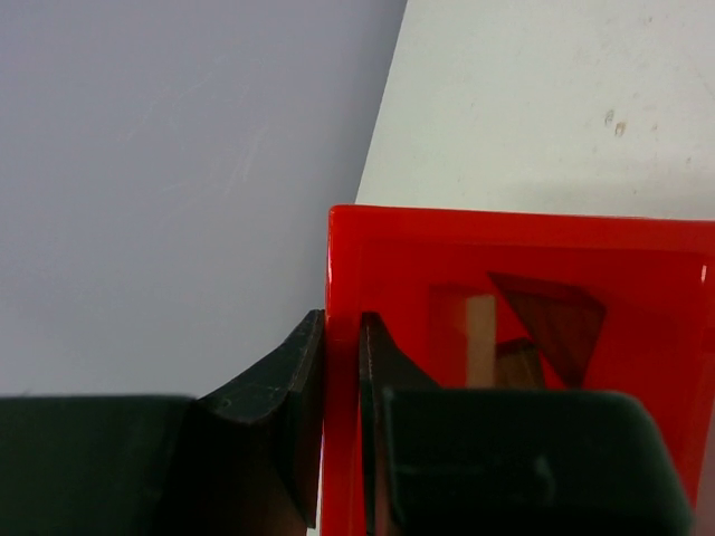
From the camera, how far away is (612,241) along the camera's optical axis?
0.403 feet

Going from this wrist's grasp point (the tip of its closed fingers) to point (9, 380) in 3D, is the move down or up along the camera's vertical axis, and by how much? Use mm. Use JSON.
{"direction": "down", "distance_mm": 90}

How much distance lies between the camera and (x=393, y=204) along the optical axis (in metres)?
0.43

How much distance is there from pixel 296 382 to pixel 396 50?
19.22 inches

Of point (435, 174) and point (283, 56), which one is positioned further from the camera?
point (283, 56)

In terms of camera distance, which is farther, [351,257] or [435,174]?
[435,174]

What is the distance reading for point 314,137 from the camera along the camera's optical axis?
20.11 inches

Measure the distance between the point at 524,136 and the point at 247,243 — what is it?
34.0cm

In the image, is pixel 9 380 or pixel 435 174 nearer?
pixel 435 174

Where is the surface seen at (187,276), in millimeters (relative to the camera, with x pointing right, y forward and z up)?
(-203, 497, -6)

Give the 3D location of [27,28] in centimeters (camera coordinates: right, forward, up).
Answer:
(-29.7, 38.0, 21.4)

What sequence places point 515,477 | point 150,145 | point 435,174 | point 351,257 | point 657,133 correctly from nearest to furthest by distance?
point 515,477
point 351,257
point 657,133
point 435,174
point 150,145

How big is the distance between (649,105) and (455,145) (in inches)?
6.16

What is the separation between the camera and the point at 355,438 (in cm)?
12.8

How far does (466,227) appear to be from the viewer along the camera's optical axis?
0.12m

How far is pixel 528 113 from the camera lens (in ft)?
0.95

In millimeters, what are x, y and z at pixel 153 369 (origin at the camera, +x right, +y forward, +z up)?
(-248, 507, -115)

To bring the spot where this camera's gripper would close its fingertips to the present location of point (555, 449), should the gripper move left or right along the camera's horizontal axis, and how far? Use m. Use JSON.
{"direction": "right", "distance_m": 0.022}

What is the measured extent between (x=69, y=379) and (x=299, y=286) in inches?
10.82

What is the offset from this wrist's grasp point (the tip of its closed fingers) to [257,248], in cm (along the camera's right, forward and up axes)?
(-12.0, 37.4, 5.2)

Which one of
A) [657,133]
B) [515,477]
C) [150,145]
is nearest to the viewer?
[515,477]

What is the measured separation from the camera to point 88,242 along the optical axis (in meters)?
0.45

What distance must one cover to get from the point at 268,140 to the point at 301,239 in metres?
0.12

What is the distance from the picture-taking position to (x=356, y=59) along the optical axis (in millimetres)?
504

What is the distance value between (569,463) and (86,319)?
54.0cm

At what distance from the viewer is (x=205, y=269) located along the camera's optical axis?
504 millimetres

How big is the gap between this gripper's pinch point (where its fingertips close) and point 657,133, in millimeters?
188
